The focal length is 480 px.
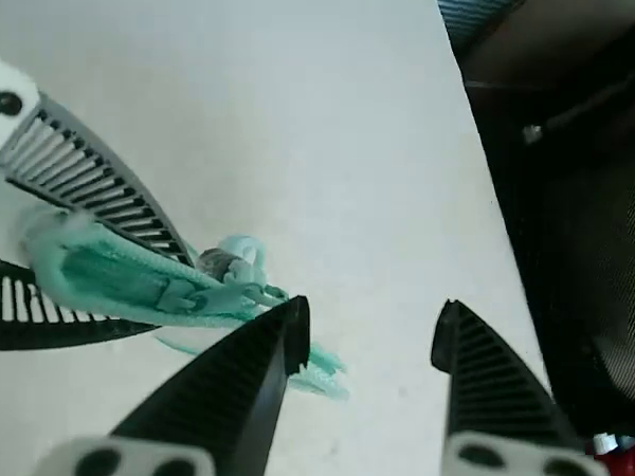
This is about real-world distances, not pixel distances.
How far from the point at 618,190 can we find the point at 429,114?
0.872 ft

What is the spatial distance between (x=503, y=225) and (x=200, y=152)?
1.087 ft

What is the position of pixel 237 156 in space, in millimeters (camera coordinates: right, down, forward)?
(-63, -65, 377)

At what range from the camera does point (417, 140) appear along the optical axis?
1.568 feet

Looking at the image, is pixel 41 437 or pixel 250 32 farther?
pixel 250 32

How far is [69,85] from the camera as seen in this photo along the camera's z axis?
32.7 centimetres

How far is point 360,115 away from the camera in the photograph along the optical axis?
44.8 centimetres

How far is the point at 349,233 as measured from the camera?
41.3 cm

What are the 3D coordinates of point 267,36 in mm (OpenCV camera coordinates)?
(-44, -175, 416)

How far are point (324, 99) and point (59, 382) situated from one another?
30.0 cm

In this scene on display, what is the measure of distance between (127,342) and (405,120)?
326 millimetres

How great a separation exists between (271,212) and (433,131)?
21.2cm

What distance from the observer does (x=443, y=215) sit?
473 millimetres

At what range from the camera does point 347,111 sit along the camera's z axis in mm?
442

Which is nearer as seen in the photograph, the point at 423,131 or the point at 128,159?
the point at 128,159

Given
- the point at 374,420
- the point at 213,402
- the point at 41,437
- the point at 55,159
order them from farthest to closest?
the point at 374,420 → the point at 41,437 → the point at 55,159 → the point at 213,402

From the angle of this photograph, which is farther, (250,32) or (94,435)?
(250,32)

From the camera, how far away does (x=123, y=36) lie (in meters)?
0.353

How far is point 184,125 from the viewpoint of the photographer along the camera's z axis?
1.185ft

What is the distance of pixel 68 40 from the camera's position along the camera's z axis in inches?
13.12

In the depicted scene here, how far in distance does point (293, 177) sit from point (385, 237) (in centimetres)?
10.2

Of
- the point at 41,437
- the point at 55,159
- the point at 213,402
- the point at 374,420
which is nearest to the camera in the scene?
the point at 213,402

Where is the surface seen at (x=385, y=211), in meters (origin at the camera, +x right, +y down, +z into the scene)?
(0.063, -0.025, 0.438)
